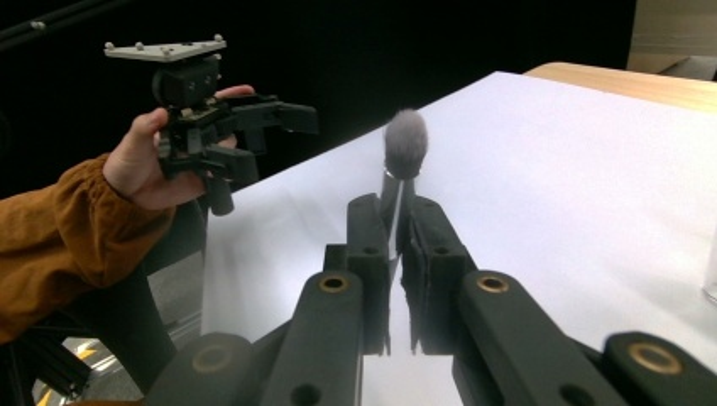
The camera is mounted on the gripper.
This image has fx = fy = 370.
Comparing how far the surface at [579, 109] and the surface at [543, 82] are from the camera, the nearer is the surface at [579, 109].
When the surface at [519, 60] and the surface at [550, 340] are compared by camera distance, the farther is the surface at [519, 60].
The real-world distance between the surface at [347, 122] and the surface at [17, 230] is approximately 669 mm.
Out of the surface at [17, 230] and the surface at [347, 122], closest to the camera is the surface at [17, 230].
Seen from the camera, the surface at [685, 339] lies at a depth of 193 mm.
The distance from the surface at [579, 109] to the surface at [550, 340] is 437 mm.
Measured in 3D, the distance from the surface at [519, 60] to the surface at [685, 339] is 956 mm.
